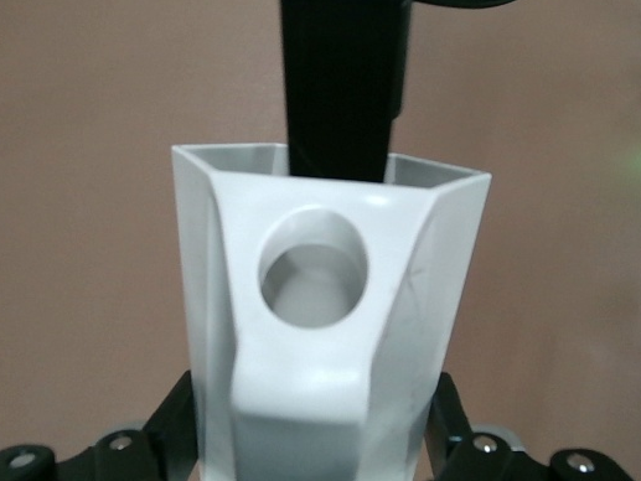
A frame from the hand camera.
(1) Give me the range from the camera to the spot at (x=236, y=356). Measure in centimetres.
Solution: Approx. 10.6cm.
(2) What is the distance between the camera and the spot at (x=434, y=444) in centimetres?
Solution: Approx. 13.5cm.
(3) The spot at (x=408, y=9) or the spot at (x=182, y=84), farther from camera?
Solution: The spot at (x=182, y=84).
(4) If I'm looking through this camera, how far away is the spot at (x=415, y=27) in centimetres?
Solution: Approx. 68.7cm.
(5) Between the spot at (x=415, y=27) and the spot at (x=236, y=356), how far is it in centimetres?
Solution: Approx. 69.0cm.
